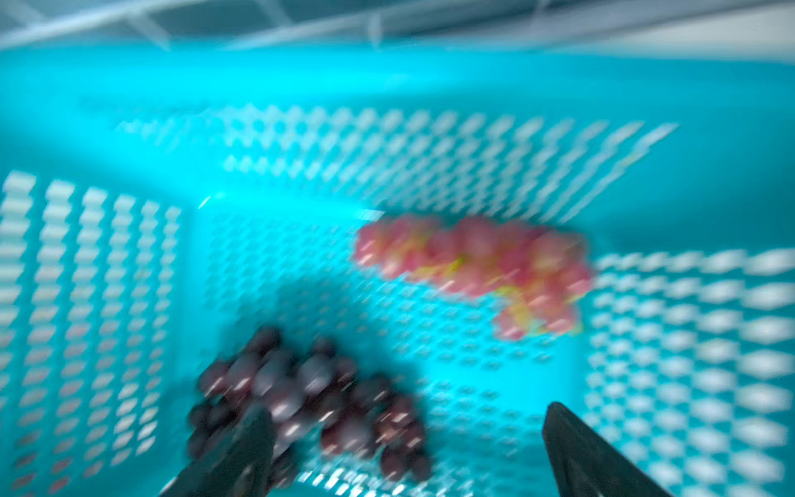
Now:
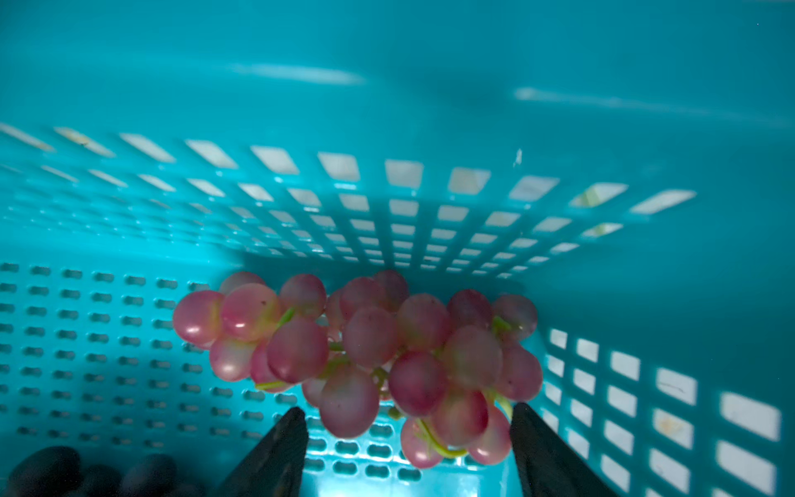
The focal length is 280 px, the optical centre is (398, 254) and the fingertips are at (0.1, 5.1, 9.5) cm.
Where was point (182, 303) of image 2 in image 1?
[359, 232]
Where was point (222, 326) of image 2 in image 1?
[386, 243]
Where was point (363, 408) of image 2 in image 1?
[476, 286]
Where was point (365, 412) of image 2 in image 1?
[477, 288]
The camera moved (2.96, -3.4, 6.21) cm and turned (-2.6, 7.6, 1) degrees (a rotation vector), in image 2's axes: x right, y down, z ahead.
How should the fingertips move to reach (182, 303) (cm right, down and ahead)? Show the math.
Same point in image 1: (359, 232)
Lens distortion: small
Corrected for the turn = (359, 232) rotated by (2.6, -7.6, -1) degrees = (319, 219)
Parallax in x = 319 - 182 = 137 px
Pixels from centre = 319 - 398 = -79 px
Depth = (focal length * move right - pixels from centre * move ahead) / parallax = (280 * 2.96 - (-79) * 6.21) / 137 = (828.8 - (-490.59)) / 137 = 1319.39 / 137 = 9.6 cm
Right of the camera = (x - centre x) * depth / focal length = (182 - 398) * 9.6 / 280 = -7.4 cm
Down from the camera = (y - centre y) * depth / focal length = (303 - 254) * 9.6 / 280 = 1.7 cm
From the fingertips = (right, down, depth) - fingertips = (-7.4, 1.7, 9.6) - (0.1, 5.1, 9.5) = (-7.5, -3.4, 0.1) cm
Between the fingers? no
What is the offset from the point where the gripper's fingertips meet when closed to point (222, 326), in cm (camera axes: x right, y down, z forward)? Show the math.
Same point in image 1: (386, 243)
Lens distortion: small
Corrected for the turn = (386, 243) rotated by (2.6, -7.6, -1) degrees = (348, 231)
Parallax in x = 348 - 222 = 126 px
Pixels from centre = 348 - 398 = -50 px
Depth = (focal length * move right - pixels from centre * move ahead) / parallax = (280 * 2.96 - (-50) * 6.21) / 126 = (828.8 - (-310.5)) / 126 = 1139.3 / 126 = 9.0 cm
Right of the camera = (x - centre x) * depth / focal length = (222 - 398) * 9.0 / 280 = -5.7 cm
Down from the camera = (y - centre y) * depth / focal length = (326 - 254) * 9.0 / 280 = 2.3 cm
From the fingertips = (right, down, depth) - fingertips = (-5.7, 2.3, 9.0) - (0.1, 5.1, 9.5) = (-5.8, -2.8, -0.5) cm
Between the fingers? no
